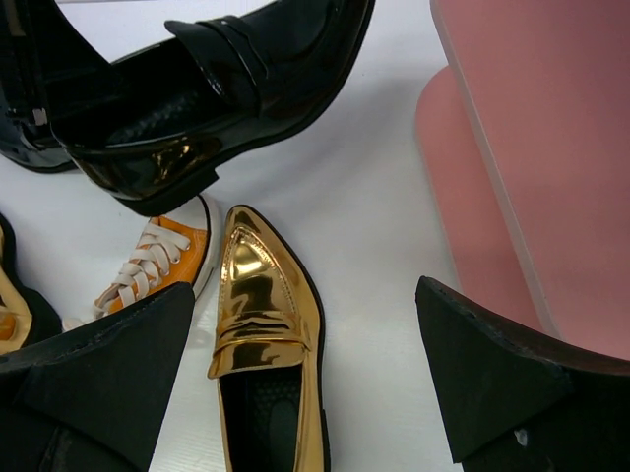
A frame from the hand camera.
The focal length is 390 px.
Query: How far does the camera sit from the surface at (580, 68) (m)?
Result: 0.242
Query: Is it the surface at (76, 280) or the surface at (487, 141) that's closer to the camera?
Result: surface at (487, 141)
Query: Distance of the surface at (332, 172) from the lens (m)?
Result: 0.457
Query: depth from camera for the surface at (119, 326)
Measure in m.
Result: 0.097
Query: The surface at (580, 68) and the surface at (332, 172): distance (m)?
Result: 0.262
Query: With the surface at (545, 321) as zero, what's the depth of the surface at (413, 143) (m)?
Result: 0.251
